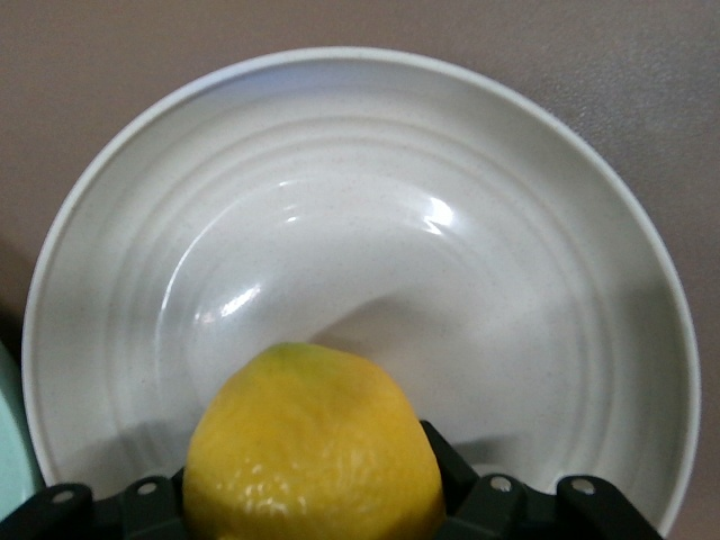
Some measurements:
Operator: depth of the surface at (681,471)
Options: 11.6 centimeters | 6.0 centimeters
Robot: 11.6 centimeters
Operator: Determine whether the surface at (441,158) is located at a distance greater than 6.1 centimeters from the camera.
Options: No | Yes
Robot: Yes
Operator: Is the plate at (360,226) less than 30 centimeters out from the lens?
Options: Yes | No
Robot: Yes
Operator: Is the separation between the lemon at (313,446) and the camera under 5 centimeters?
Options: Yes | No
Robot: No
